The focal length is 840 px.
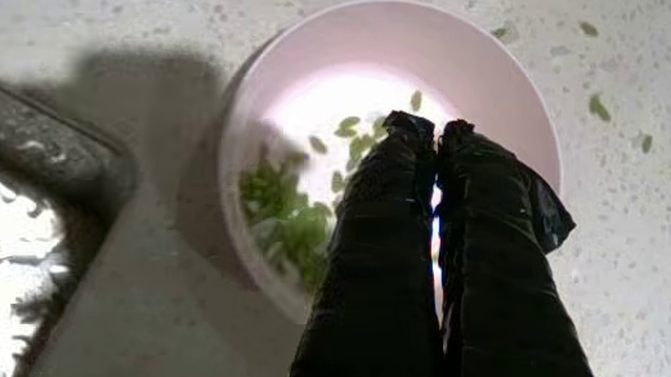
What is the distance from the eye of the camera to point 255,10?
334 millimetres

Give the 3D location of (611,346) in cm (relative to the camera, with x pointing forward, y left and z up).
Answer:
(35.8, -11.8, -6.9)

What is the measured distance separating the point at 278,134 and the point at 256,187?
2.5 centimetres

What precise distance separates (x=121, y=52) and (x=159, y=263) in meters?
0.08

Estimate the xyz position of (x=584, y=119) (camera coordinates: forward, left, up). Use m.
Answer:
(0.368, -0.108, 0.030)

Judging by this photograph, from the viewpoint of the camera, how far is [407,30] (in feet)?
1.05

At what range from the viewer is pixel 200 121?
1.056 feet

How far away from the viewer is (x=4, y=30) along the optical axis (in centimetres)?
30.8

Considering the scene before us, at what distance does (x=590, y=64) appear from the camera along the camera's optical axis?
0.37 m

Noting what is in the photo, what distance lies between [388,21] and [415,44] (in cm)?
1.5

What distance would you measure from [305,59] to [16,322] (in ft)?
0.87

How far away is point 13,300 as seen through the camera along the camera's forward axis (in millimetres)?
480

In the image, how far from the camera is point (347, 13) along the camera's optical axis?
0.31 m

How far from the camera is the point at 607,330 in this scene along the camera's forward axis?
35.8cm

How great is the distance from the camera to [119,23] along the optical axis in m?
0.32

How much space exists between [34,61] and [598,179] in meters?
0.24

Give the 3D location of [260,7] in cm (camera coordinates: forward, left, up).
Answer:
(33.5, 3.0, 7.1)
